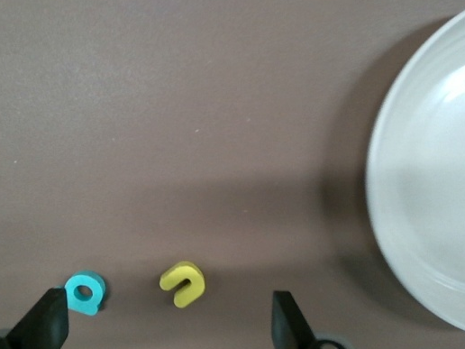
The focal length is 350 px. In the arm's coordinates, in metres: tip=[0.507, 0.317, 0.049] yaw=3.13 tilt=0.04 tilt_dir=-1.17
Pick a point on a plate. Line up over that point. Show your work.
Plate: pixel (424, 152)
Going straight down, the gripper lands at: (179, 261)
Error right in the image ≈ 0.148 m
Error up in the image ≈ 0.066 m
Image right, in the arm's axes = (cos(yaw), sin(yaw)) = (cos(3.13), sin(3.13)) = (-1.000, 0.012)
Image up, in the arm's axes = (-sin(yaw), cos(yaw)) = (-0.012, -1.000)
Move = error right * image right + error up * image up = 0.148 * (-1.000, 0.012) + 0.066 * (-0.012, -1.000) = (-0.149, -0.064) m
Goal = tip + move = (0.507, 0.317) + (-0.149, -0.064) = (0.358, 0.253) m
Length of the move = sqrt((-0.149)^2 + (-0.064)^2) = 0.162 m
Lined up already (within 0.02 m)? 0.162 >= 0.02, so no
